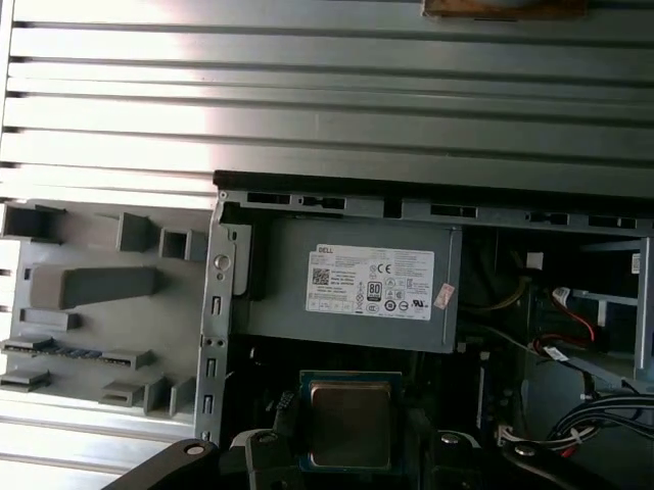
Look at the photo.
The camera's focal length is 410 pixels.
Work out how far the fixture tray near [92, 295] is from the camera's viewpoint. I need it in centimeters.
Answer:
31.9
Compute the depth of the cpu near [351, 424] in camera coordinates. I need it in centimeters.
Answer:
14.9
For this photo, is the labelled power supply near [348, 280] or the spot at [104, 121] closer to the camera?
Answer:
labelled power supply near [348, 280]
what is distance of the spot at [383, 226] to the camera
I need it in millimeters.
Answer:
254
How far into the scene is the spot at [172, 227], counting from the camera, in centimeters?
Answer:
42.3
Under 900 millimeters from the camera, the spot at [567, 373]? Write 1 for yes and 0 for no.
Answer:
1
